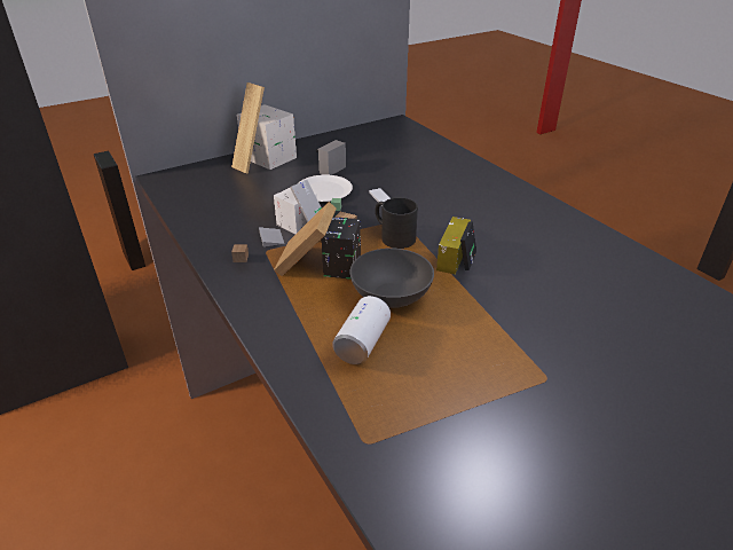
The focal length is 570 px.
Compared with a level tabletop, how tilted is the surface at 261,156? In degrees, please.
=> 90°.
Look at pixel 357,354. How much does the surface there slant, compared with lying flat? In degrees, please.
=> 90°.
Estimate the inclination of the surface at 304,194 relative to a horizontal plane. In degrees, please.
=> 55°.
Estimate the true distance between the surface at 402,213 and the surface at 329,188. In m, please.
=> 0.285 m.
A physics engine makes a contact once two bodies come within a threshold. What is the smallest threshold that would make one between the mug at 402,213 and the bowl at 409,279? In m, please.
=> 0.087 m.
